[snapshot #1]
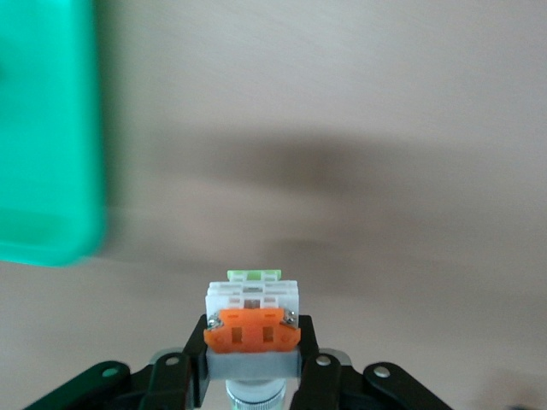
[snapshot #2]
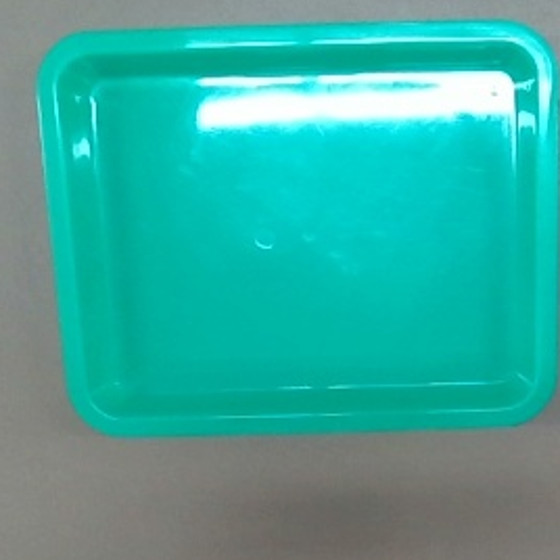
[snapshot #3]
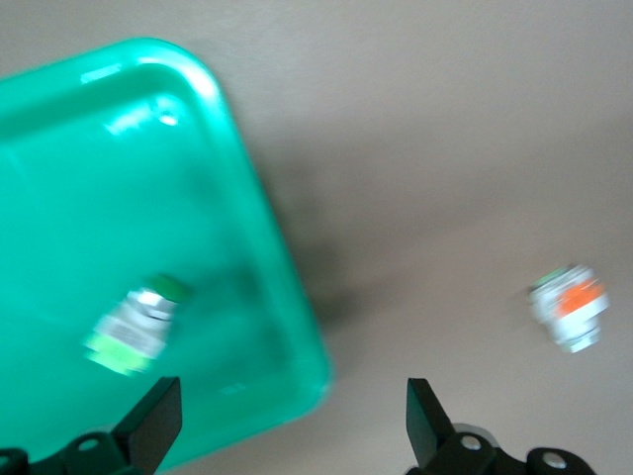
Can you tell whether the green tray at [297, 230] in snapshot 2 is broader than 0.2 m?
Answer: yep
